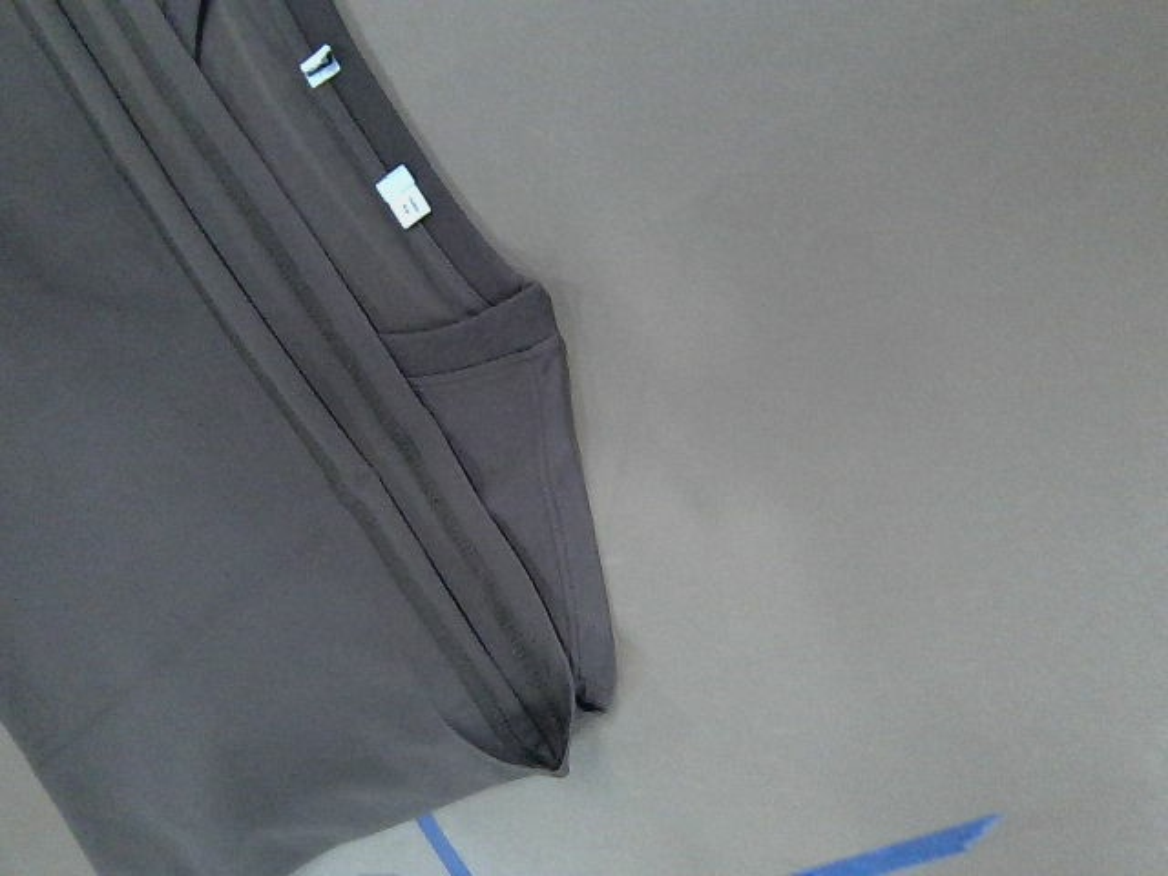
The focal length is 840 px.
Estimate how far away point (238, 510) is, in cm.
36.5
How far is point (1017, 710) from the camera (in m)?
0.283
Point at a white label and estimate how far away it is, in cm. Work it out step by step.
Position in the image: (398, 190)
Edge pixels: (387, 173), (419, 218)
Size in the image = sqrt((419 - 387)^2 + (218 - 173)^2) = 55 px
Real size ≈ 2.0 cm
Depth = focal length * real size / size in the image = 840 * 2.0 / 55 = 30.5 cm
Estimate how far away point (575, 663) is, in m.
0.330
